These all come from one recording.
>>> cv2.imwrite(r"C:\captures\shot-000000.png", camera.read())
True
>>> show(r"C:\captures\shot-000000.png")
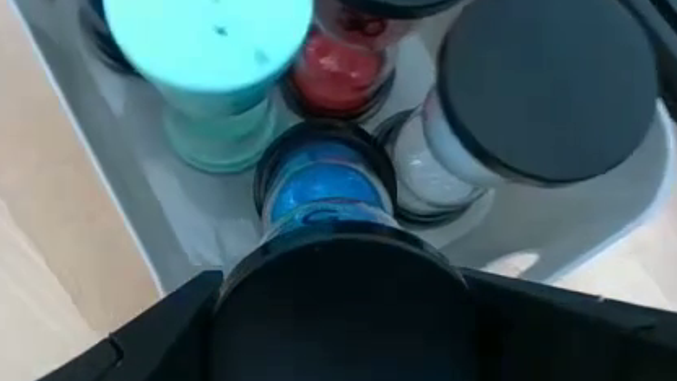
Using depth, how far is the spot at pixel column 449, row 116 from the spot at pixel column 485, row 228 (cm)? about 10.0 cm
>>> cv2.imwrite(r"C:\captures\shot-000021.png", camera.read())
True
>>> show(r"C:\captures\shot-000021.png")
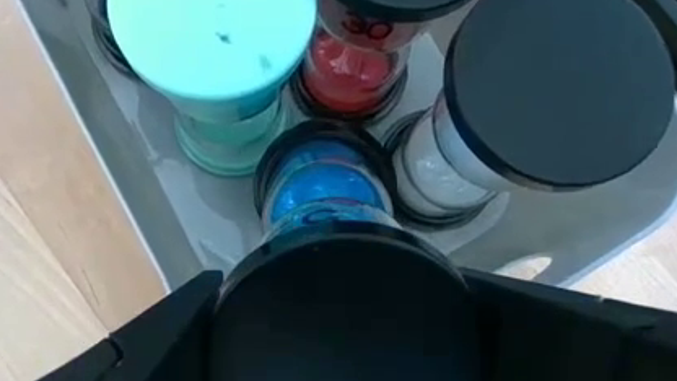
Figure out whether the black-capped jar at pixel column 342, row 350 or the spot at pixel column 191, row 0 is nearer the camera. the black-capped jar at pixel column 342, row 350
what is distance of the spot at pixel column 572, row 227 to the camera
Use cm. about 15.7 cm
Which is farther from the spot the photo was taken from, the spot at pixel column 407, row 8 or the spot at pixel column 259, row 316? the spot at pixel column 407, row 8
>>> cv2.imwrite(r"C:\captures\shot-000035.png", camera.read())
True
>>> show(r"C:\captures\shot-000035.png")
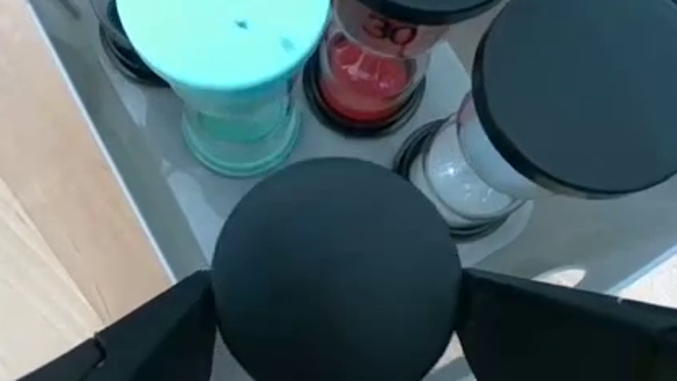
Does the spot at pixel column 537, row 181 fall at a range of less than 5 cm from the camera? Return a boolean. false
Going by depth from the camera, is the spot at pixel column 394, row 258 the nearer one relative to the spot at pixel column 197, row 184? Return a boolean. true
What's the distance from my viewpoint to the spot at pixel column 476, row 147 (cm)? about 12.7 cm
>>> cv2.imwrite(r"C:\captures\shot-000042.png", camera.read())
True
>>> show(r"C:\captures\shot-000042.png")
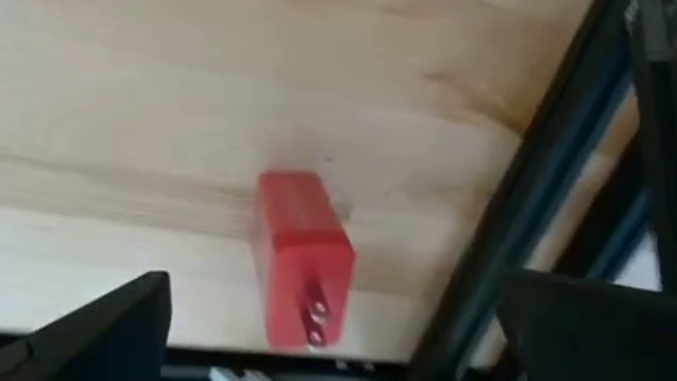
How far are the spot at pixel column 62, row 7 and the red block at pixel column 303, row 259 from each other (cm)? about 11.6 cm
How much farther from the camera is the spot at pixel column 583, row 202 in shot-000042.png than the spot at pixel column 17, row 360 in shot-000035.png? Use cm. 7.1 cm
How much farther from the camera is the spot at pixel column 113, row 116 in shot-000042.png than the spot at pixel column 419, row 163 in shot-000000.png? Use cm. 3.1 cm
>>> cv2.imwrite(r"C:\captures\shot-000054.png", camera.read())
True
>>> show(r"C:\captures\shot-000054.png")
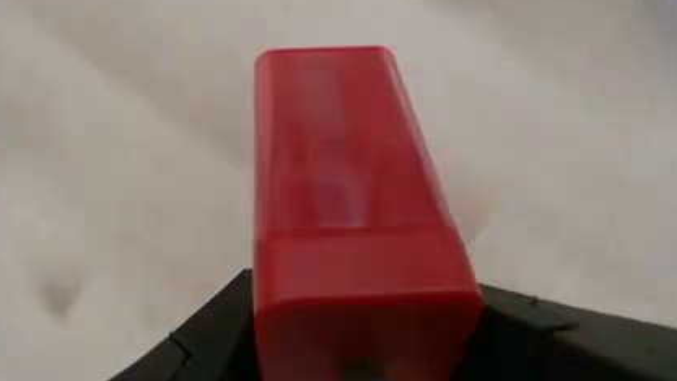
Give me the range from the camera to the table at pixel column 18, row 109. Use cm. about 20.3 cm
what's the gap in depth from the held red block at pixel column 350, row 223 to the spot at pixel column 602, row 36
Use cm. about 12.3 cm
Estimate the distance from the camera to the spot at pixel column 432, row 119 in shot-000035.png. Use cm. about 21.1 cm
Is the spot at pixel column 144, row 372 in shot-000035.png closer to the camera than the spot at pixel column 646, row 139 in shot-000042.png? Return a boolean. true
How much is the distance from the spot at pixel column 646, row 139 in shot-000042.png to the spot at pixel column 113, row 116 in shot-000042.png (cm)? about 18.2 cm
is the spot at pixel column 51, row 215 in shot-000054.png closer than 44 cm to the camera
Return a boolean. true
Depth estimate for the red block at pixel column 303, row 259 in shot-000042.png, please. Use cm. about 17.9 cm
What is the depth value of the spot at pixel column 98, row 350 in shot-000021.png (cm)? about 6.8 cm
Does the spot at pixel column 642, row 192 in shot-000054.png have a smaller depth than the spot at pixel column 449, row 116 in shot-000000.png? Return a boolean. false
